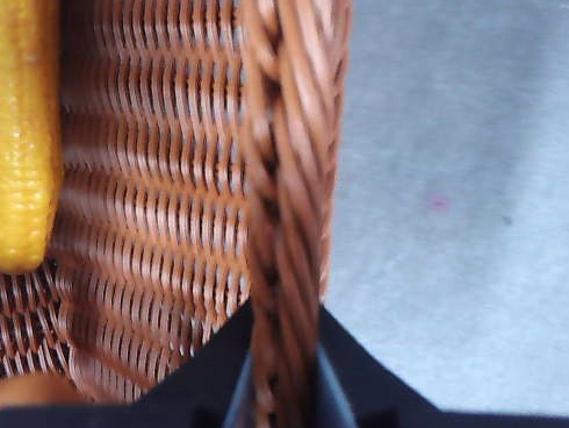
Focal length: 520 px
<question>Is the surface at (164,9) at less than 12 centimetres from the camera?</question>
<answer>no</answer>
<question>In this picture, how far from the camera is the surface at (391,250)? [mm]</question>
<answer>around 308 millimetres</answer>
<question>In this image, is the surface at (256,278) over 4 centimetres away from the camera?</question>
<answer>yes</answer>
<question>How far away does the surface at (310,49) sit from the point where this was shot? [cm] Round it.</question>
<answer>around 9 centimetres</answer>
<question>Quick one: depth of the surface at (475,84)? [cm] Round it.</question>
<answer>around 28 centimetres</answer>
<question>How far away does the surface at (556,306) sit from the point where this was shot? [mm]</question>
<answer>around 295 millimetres</answer>
